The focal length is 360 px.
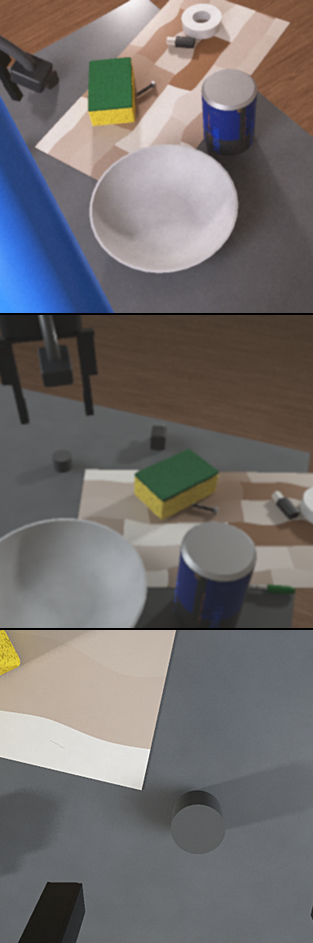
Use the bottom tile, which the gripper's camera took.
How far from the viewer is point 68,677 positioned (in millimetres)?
197

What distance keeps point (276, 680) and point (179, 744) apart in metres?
0.061

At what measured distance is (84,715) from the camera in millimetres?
203

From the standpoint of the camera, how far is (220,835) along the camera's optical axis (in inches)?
7.67

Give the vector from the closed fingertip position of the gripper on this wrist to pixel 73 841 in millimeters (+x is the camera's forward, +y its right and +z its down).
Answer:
(108, -66, -4)

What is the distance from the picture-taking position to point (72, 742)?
20.8 centimetres

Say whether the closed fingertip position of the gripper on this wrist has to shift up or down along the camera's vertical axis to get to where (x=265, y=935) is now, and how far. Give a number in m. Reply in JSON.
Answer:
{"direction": "down", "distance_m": 0.062}

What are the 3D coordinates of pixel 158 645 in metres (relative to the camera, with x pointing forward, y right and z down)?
(0.187, 0.001, -0.073)

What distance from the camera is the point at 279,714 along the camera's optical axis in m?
0.193

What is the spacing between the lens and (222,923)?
0.240 meters

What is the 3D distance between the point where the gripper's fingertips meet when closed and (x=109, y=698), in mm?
121

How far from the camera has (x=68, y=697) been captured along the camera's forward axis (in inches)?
7.88

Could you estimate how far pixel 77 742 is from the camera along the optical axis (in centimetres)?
20.8

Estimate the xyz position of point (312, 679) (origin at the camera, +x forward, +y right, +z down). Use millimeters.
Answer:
(185, 81, -56)

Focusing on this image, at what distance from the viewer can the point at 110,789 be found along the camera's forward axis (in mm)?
216

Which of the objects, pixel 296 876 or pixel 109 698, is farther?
pixel 296 876

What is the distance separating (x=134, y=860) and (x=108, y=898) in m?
0.034

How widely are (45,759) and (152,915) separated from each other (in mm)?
122

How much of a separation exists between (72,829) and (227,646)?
0.139 m

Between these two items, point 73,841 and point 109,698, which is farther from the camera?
point 73,841

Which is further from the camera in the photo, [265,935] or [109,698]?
[265,935]

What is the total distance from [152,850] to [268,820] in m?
0.073

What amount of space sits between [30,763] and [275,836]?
15.1 cm

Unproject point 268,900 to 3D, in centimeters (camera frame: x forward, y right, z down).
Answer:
(23.1, 7.2, 7.3)

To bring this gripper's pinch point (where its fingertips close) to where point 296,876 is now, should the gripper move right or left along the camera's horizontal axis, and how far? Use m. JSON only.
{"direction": "right", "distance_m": 0.073}
